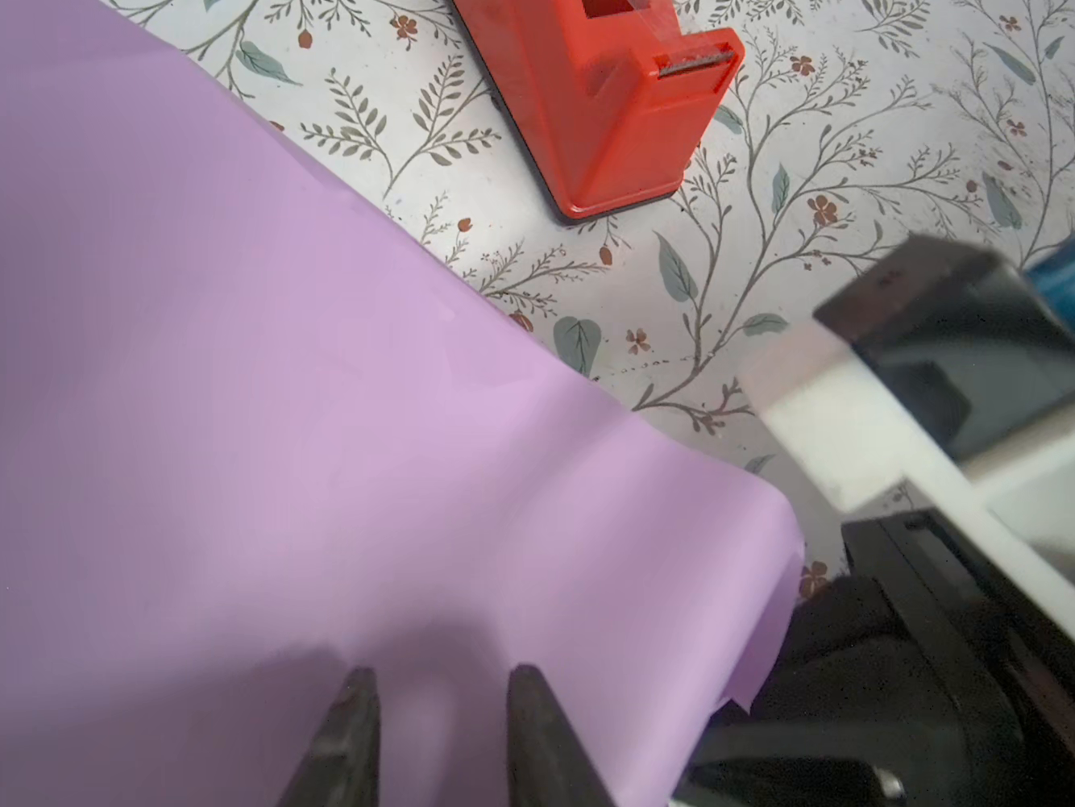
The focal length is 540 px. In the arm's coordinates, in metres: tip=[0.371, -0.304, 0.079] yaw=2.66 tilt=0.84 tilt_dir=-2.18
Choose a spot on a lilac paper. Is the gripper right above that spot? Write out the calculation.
Lilac paper: at (144, 448)
Going straight down, the gripper lands at: (460, 694)
Offset right in the picture ≈ -0.061 m
Offset up in the picture ≈ 0.041 m
Picture right, in the arm's axes = (cos(yaw), sin(yaw)) = (cos(2.66), sin(2.66)) = (-0.886, 0.463)
Picture up, in the arm's axes = (-sin(yaw), cos(yaw)) = (-0.463, -0.886)
Move = offset right × picture right + offset up × picture up = -0.061 × (-0.886, 0.463) + 0.041 × (-0.463, -0.886) = (0.035, -0.065) m
Goal = tip + move = (0.371, -0.304) + (0.035, -0.065) = (0.406, -0.369) m
Length of the move = √(0.035² + (-0.065)²) = 0.074 m
Lined up (within 0.02 m)? 0.074 ≥ 0.02, so no
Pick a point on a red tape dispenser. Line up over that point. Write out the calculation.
Red tape dispenser: at (612, 85)
Going straight down, the gripper lands at: (460, 694)
Offset right in the picture ≈ 0.058 m
Offset up in the picture ≈ 0.172 m
Picture right, in the arm's axes = (cos(yaw), sin(yaw)) = (cos(2.66), sin(2.66)) = (-0.886, 0.463)
Picture up, in the arm's axes = (-sin(yaw), cos(yaw)) = (-0.463, -0.886)
Move = offset right × picture right + offset up × picture up = 0.058 × (-0.886, 0.463) + 0.172 × (-0.463, -0.886) = (-0.131, -0.126) m
Goal = tip + move = (0.371, -0.304) + (-0.131, -0.126) = (0.240, -0.430) m
Length of the move = √((-0.131)² + (-0.126)²) = 0.182 m
Lined up already (within 0.02 m)? 0.182 ≥ 0.02, so no
